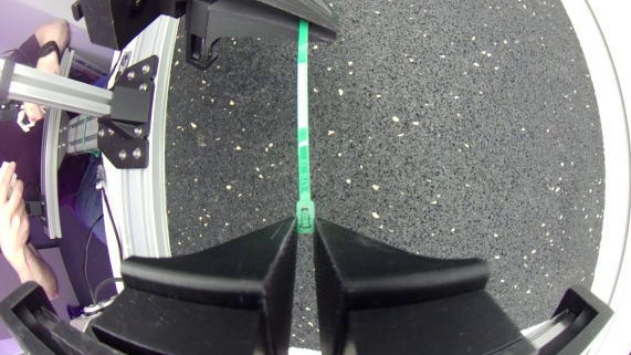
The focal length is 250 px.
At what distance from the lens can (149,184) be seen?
10.81 inches

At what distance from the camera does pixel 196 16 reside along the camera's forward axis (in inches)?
4.65

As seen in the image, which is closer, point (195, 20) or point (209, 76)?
point (195, 20)

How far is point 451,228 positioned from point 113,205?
0.506m

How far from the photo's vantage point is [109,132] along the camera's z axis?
0.945 feet

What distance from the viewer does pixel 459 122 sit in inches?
8.19

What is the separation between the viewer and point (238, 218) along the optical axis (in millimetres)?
264

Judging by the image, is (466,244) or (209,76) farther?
(209,76)

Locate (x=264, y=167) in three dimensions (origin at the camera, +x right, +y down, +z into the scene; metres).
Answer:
(-0.052, -0.010, 0.256)

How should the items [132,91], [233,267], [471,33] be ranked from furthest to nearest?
[132,91] → [471,33] → [233,267]

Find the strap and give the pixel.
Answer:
(301, 102)

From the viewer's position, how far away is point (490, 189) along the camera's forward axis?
0.201m

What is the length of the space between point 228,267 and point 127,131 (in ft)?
1.038

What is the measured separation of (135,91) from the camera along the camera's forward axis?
0.803 ft

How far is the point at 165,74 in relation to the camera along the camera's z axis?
0.933ft

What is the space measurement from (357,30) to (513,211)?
9.80 inches

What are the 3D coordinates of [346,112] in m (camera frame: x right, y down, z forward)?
(0.030, -0.062, 0.235)

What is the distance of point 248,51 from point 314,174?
0.539 ft
